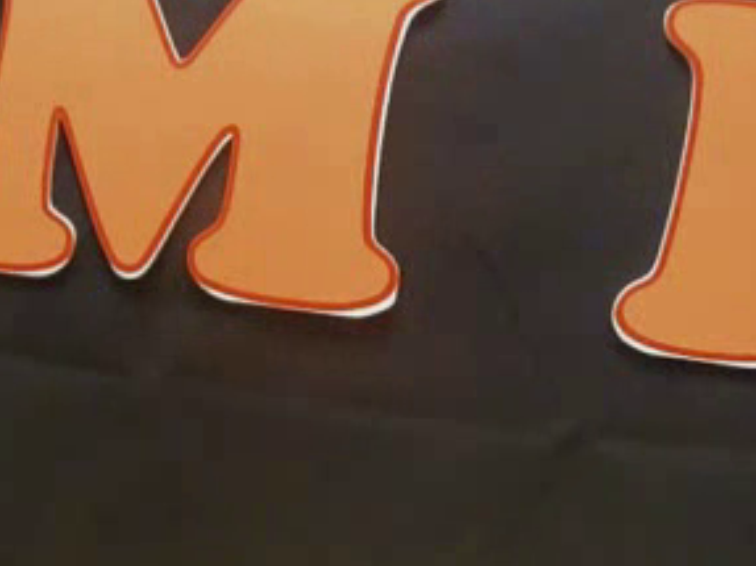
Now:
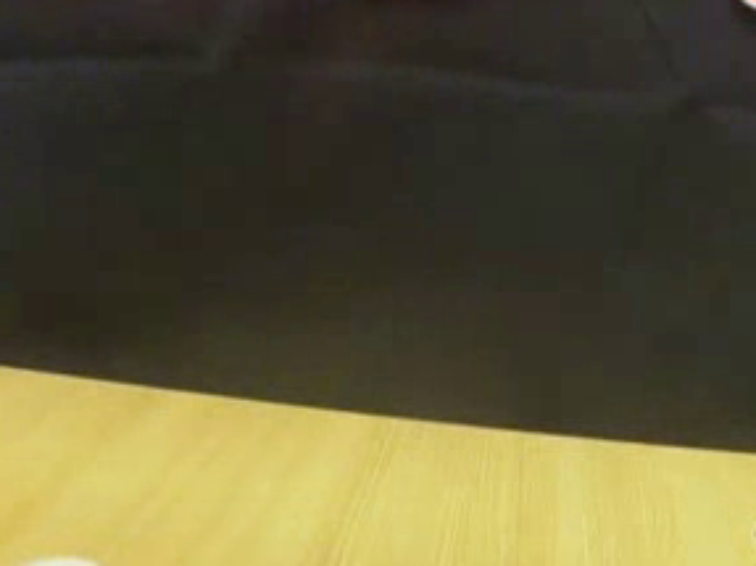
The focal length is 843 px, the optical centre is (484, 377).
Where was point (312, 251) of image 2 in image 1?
[233, 547]
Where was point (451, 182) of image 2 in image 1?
[360, 495]
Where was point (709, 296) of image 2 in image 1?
out of view
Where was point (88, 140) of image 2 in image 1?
[30, 428]
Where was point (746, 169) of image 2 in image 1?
[623, 483]
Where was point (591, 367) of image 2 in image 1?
out of view
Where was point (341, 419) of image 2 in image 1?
out of view
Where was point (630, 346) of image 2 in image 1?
out of view
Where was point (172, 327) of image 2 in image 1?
out of view
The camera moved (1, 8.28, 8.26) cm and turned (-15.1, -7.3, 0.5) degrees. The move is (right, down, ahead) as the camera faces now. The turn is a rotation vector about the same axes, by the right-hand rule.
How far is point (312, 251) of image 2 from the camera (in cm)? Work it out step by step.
Match in image 1: (233, 547)
Lens distortion: too large to triangulate
Depth by eye ≈ 59.1 cm
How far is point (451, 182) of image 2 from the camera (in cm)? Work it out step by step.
Match in image 1: (360, 495)
Lens distortion: too large to triangulate
Depth by eye ≈ 55.5 cm
